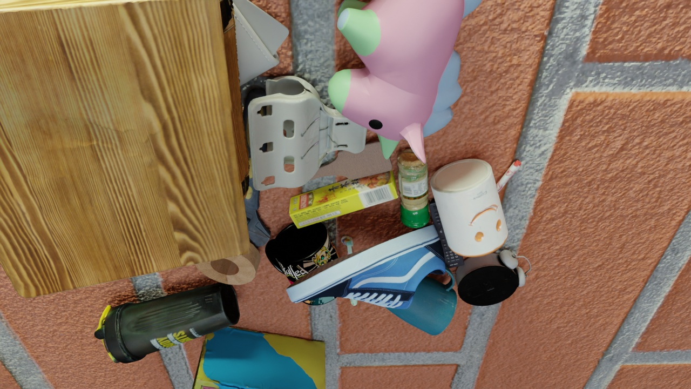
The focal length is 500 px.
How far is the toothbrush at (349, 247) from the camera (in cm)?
78.9
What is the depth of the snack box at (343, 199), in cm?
67.4
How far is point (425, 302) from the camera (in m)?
0.734
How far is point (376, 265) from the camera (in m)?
0.622
